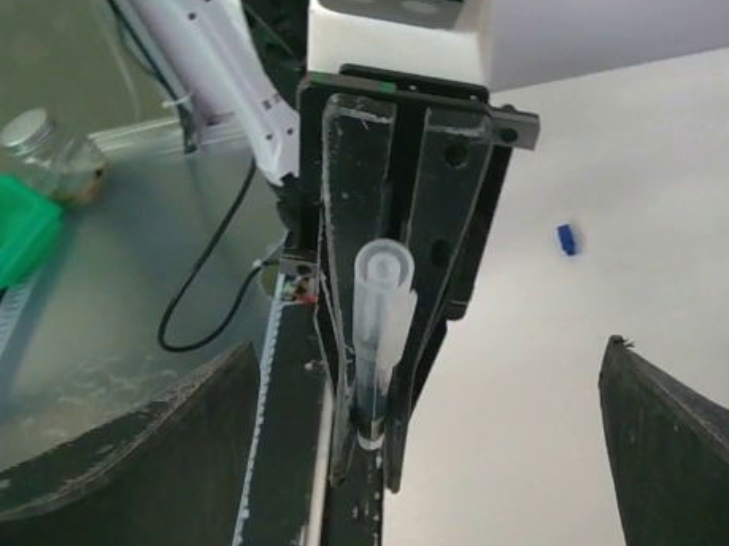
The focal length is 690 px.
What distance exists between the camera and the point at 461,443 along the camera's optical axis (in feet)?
1.859

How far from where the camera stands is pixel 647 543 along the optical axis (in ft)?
0.360

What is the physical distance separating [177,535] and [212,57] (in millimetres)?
500

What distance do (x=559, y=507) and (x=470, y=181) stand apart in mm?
376

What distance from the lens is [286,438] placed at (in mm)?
620

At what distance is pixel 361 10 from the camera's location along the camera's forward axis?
0.203 m

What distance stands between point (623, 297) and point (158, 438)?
568 millimetres

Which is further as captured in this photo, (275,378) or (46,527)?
(275,378)

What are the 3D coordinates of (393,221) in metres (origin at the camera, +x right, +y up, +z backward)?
(0.010, 0.017, -0.223)

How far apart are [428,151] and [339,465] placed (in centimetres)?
10.6

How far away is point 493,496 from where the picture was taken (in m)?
0.529

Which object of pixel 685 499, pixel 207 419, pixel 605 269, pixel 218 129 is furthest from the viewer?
pixel 218 129

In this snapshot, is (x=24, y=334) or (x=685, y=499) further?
(x=24, y=334)

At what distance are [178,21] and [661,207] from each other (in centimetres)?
46.3

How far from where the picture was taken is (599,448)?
52.3 centimetres

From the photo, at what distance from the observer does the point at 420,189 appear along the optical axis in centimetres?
21.6

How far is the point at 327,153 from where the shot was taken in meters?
0.214

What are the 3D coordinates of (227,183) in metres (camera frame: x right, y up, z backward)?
(-0.170, 0.113, -0.893)

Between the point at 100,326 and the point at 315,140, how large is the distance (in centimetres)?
64.1

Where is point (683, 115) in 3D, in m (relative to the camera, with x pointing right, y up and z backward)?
(0.349, 0.173, -0.718)

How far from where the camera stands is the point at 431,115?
0.687 ft

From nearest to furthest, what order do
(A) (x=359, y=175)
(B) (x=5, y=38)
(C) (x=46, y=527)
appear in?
(C) (x=46, y=527) < (A) (x=359, y=175) < (B) (x=5, y=38)

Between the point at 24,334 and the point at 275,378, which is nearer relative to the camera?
the point at 275,378
